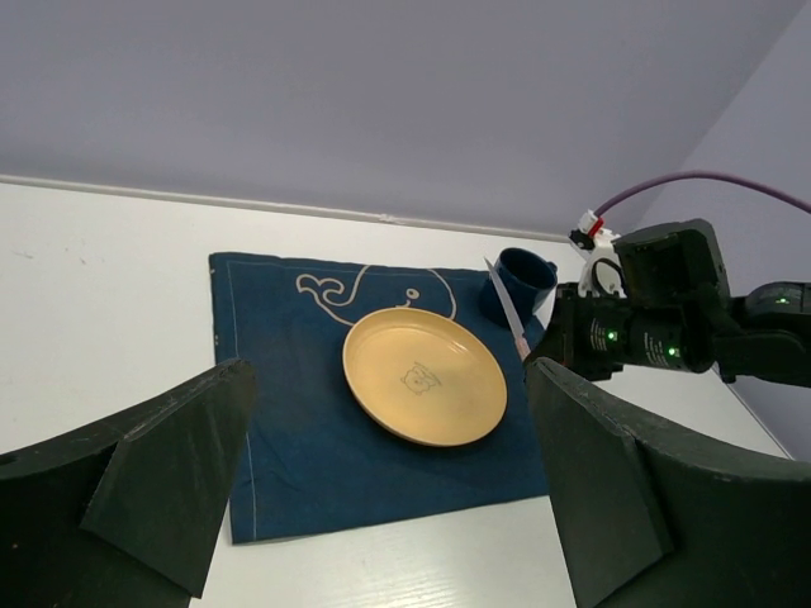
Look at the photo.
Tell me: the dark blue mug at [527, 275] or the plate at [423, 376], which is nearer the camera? The closer one is the plate.
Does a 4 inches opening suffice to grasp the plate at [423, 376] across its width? no
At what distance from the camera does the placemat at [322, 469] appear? The placemat at [322, 469] sits about 46.4 centimeters away.
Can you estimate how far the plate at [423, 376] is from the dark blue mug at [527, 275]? My estimate is 24.4 centimeters.
